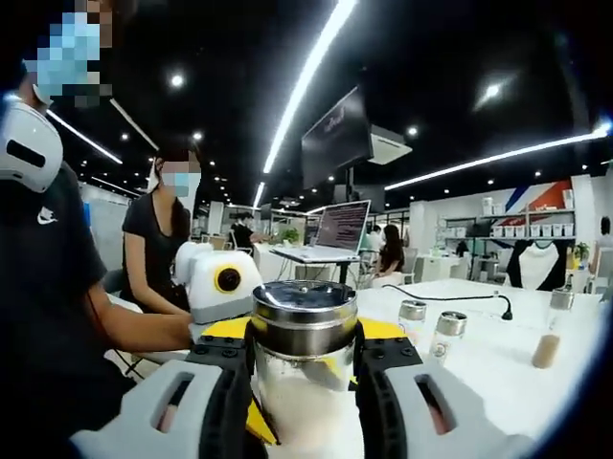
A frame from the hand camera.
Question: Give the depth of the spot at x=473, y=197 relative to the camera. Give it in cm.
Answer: Approximately 389cm.

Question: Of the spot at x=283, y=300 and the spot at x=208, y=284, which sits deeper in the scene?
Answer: The spot at x=208, y=284.

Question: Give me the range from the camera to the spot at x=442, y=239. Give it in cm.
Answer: Approximately 455cm.

